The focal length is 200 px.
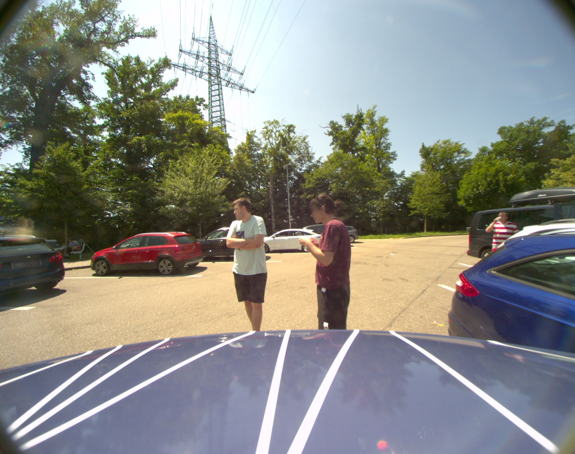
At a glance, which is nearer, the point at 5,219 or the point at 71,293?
the point at 71,293

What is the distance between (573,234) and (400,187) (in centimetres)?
3644

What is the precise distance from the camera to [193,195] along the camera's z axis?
15.2 meters

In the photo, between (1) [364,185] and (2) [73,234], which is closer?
(2) [73,234]

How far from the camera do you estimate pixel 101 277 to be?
276 inches

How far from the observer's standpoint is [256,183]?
30322 millimetres

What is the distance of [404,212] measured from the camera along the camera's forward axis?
1322 inches

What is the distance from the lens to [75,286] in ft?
21.3

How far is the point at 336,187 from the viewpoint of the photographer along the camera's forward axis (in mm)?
25699

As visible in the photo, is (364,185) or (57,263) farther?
(364,185)

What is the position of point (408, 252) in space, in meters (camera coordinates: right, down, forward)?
(6.91, 1.33, 11.69)

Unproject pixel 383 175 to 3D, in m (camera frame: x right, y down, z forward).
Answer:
(15.62, -8.83, 33.44)

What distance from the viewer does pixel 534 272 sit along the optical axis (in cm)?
142

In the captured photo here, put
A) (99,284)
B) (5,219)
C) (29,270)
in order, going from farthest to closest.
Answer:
1. (5,219)
2. (99,284)
3. (29,270)

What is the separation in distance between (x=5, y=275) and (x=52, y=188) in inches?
398

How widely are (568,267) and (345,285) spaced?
1369 mm

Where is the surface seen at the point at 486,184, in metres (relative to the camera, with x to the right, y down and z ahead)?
(23.62, -5.33, 24.14)

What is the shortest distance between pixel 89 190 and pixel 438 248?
22.6 m

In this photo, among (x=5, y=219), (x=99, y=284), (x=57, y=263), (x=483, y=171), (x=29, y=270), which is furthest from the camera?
(x=483, y=171)

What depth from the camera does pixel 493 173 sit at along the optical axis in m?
24.0

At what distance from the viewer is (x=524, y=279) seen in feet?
4.77

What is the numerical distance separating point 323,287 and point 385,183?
31626 mm

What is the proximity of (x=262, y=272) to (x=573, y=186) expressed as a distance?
76.4ft
